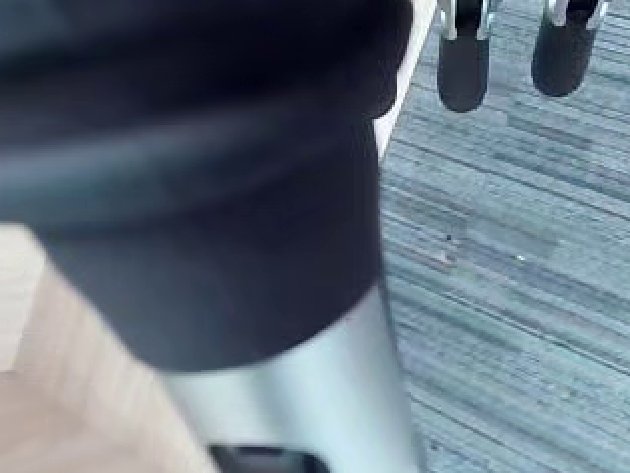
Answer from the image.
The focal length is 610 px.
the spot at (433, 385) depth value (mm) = 635
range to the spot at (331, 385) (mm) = 59
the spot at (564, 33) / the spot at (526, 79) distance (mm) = 462
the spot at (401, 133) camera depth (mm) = 659
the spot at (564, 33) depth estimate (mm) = 166
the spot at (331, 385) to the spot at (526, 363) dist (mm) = 580
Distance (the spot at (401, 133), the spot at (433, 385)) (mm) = 273
